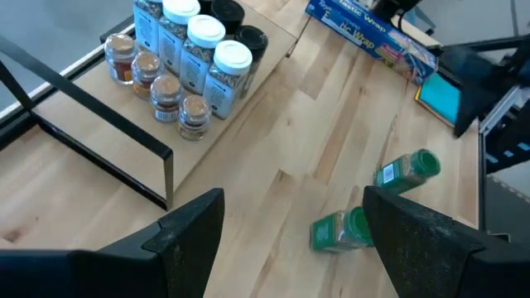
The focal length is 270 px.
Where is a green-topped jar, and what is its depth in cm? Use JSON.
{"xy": [339, 232], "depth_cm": 33.3}
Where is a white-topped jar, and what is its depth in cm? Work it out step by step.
Position in the image: (233, 57)
Opposite edges: (209, 72), (240, 84)
Span in pixels = √((240 − 209)² + (84 − 72)²) = 33 px
Actual span ≈ 4.2 cm
Depth = focal length × actual span ÷ span in pixels = 270 × 4.2 ÷ 33 = 34.4 cm
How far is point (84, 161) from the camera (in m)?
0.358
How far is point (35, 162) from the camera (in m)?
0.339
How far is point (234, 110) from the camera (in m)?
0.413
